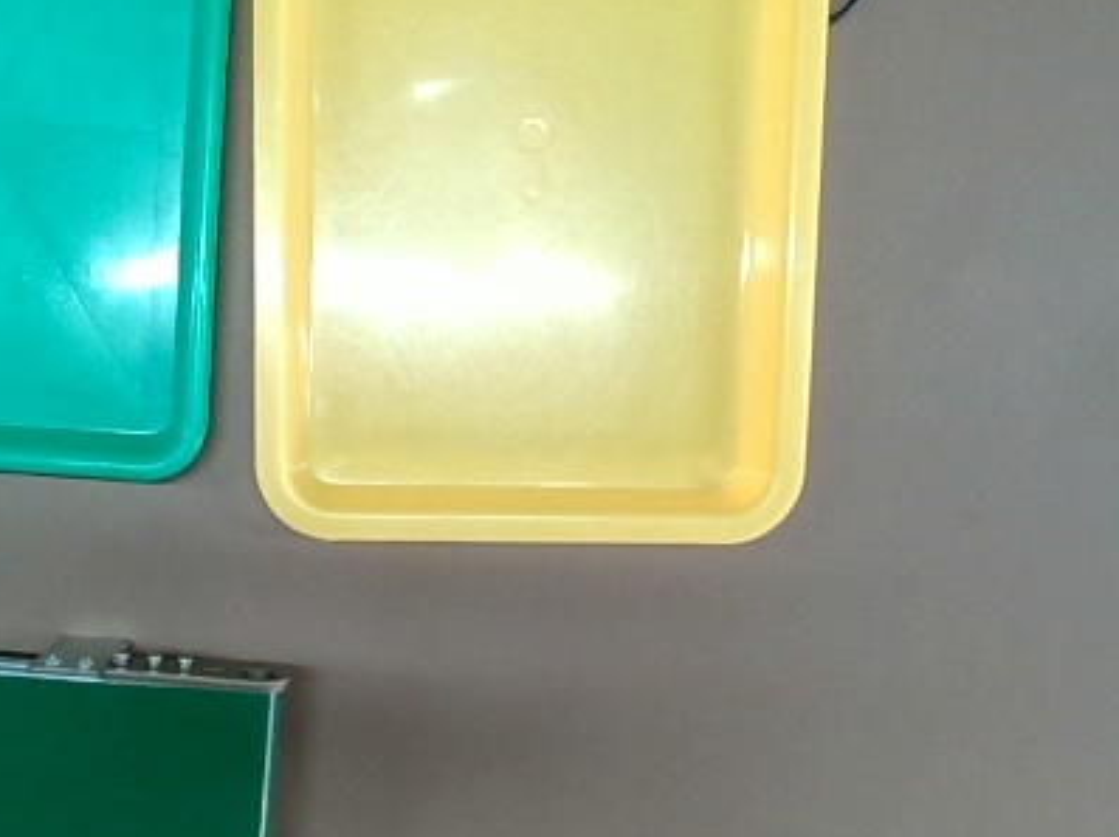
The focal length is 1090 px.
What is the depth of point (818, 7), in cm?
50.0
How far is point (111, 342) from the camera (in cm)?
53.9
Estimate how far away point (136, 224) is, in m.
0.533
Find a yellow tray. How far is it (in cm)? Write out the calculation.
Position in the image: (539, 43)
Edges: (257, 187), (815, 187)
Apparent size = 815 - 257 = 558 px
True size ≈ 26.2 cm
Depth = focal length · true size / apparent size = 1090 · 26.2 / 558 = 51.2 cm
